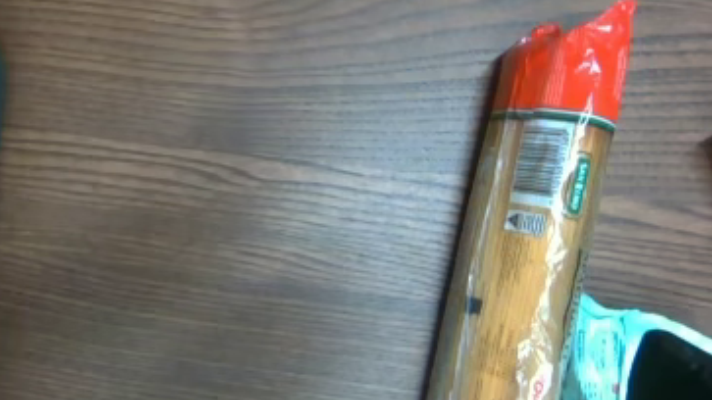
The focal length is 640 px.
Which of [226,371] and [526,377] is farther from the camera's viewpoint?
[226,371]

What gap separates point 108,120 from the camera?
1.179 ft

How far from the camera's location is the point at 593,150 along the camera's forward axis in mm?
331

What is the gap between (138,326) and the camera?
14.06 inches

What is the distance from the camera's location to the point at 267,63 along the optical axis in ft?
1.218

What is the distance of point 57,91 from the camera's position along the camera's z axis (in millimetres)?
357

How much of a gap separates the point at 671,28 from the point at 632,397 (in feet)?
1.177

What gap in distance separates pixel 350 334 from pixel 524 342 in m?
0.095

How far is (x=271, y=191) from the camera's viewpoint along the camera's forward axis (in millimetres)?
368

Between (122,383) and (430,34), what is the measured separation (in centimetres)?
27.0

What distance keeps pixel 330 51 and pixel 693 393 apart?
316 millimetres

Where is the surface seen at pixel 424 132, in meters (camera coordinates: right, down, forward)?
(0.039, -0.040, 0.379)

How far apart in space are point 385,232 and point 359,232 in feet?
0.048

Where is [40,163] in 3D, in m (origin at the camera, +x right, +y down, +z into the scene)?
(-0.185, -0.021, 0.354)

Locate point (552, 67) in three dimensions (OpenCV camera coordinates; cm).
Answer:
(9.9, -6.8, 33.4)

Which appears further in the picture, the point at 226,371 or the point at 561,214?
the point at 226,371

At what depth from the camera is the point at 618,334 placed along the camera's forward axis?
0.358 meters

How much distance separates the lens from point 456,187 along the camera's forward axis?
0.380 m

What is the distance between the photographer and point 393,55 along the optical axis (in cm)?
37.9

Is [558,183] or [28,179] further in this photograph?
[28,179]

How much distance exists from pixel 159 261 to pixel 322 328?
0.328 feet
